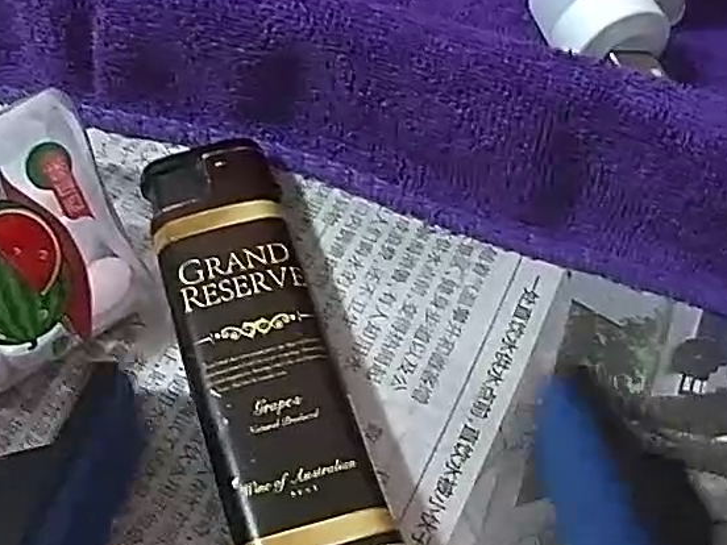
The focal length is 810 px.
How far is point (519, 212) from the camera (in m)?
0.13
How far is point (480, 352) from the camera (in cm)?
12.8
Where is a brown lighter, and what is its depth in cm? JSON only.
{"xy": [286, 374], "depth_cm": 11.6}
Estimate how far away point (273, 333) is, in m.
0.12
